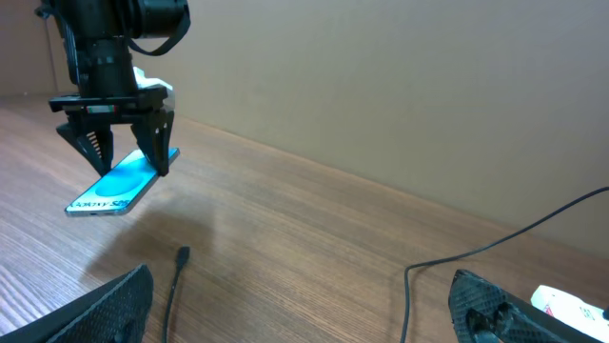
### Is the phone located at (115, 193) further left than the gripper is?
Yes

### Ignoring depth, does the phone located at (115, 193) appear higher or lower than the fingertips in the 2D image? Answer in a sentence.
In the 2D image, the phone located at (115, 193) appears higher than the fingertips.

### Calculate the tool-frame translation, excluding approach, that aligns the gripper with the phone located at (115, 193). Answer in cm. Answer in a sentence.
Aligning the claw with the phone located at (115, 193) in the gripper frame takes 20.1 cm left and 8.8 cm down.

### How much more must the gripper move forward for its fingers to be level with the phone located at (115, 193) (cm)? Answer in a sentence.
The forward distance from the fingertips along the tool axis to the phone located at (115, 193) is 21.5 cm.

